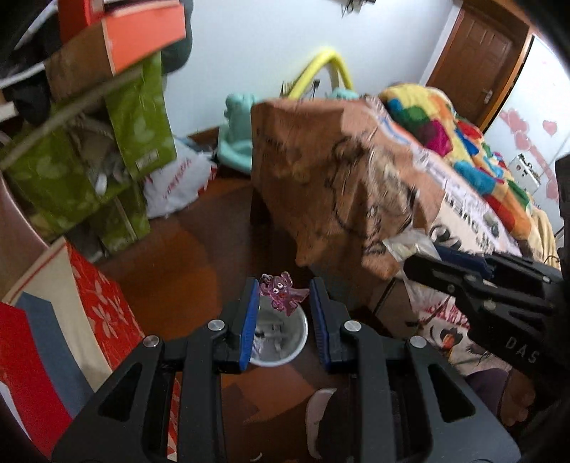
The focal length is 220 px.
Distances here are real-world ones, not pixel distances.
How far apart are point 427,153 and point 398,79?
1995mm

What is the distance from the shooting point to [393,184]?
352 millimetres

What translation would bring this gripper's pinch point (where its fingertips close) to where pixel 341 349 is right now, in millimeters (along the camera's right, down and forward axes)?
(20, 8, -62)

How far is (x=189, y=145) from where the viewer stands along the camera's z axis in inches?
34.57

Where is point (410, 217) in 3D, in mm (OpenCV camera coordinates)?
(233, -23, 360)

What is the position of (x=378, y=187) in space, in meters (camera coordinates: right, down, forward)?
(0.160, -0.073, 0.350)

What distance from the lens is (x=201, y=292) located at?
0.650m

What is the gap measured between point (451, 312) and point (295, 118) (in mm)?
505

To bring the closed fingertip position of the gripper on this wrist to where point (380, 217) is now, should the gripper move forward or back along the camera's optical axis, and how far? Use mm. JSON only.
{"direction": "forward", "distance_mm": 236}

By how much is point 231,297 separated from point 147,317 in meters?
0.296

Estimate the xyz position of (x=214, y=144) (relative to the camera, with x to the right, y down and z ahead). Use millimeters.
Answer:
(-358, -437, 1015)

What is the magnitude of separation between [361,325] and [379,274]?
329 mm

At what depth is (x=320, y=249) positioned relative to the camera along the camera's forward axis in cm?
40.5

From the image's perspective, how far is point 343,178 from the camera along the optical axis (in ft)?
1.203

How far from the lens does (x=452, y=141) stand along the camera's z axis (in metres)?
0.619

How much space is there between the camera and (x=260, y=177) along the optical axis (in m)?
0.548

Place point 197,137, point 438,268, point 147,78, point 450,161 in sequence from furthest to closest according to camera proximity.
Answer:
1. point 197,137
2. point 450,161
3. point 147,78
4. point 438,268

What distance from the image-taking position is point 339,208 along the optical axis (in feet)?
1.200

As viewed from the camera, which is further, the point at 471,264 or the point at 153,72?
the point at 153,72

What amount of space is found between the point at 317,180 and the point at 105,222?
633 millimetres

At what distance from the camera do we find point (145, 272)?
0.637 meters

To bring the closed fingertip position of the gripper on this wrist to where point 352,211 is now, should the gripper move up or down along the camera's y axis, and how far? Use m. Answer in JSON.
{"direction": "up", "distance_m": 0.068}

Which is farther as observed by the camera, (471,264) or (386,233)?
(386,233)

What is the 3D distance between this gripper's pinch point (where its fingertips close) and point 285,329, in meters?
0.531

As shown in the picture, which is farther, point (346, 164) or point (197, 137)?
point (197, 137)

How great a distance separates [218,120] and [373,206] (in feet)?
3.159

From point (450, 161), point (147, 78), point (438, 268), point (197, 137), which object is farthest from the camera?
point (197, 137)
